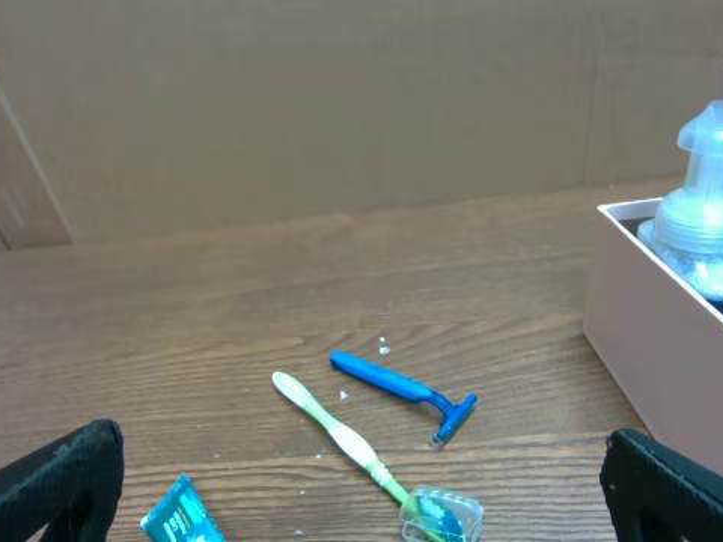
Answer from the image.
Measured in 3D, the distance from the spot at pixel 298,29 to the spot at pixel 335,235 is 224 mm.
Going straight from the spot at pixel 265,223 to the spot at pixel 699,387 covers 512 mm.
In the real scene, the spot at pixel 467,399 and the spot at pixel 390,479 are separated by 72 mm, point to point.
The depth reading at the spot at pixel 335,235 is 574 mm.
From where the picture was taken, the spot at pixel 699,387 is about 219 mm away.
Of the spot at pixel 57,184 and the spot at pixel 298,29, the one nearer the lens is the spot at pixel 298,29.
